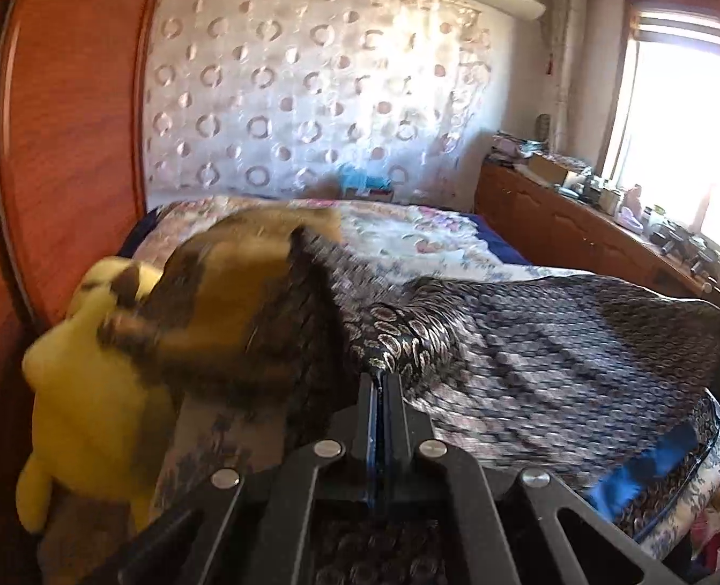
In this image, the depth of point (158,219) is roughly 105.3 centimeters.
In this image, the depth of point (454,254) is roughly 117.4 centimeters.
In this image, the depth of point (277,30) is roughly 142.8 centimeters.
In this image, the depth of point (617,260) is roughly 117.3 centimeters.
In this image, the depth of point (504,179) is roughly 198.3 centimeters.
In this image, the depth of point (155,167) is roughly 171.8 centimeters.
